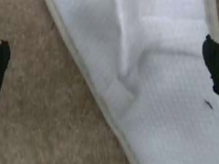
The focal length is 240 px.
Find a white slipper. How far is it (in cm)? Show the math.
Pixel: (146, 20)
Endpoints: (69, 50), (218, 23)
Apparent size = sqrt((218 - 69)**2 + (50 - 23)**2) = 151 px
Physical size ~ 10.6 cm
Distance = focal length * physical size / apparent size = 240 * 10.6 / 151 = 16.8 cm
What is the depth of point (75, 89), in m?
0.203
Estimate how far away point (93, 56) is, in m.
0.181
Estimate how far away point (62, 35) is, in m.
0.183
